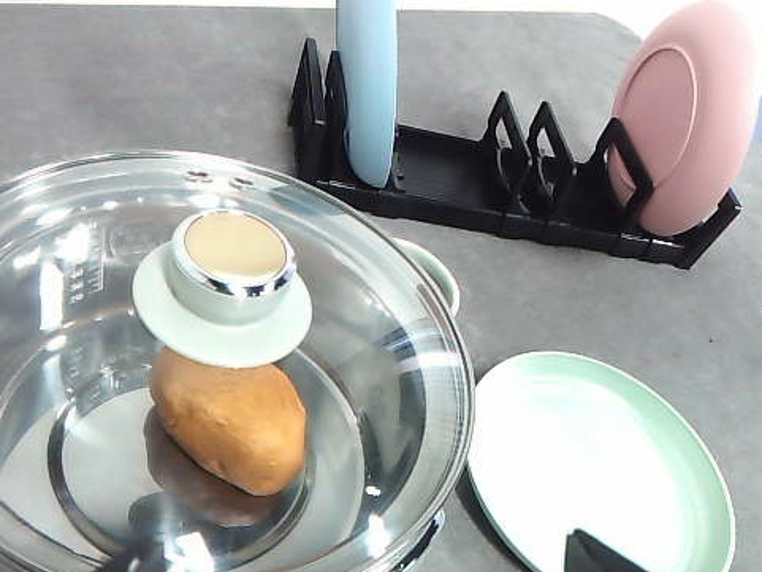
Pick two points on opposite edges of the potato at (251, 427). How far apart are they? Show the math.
True size ~ 7.4 cm
Endpoints: (159, 414), (305, 436)
Size in pixels = sqrt((305 - 159)**2 + (436 - 414)**2) = 148 px
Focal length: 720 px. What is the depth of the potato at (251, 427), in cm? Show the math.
Distance from the camera = focal length * true size / size in pixels = 720 * 7.4 / 148 = 36.0 cm
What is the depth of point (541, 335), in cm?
60.7
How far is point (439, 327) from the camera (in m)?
0.369
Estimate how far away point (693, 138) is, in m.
0.604
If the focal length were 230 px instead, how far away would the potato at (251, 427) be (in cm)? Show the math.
Distance from the camera = focal length * true size / size in pixels = 230 * 7.4 / 148 = 11.5 cm
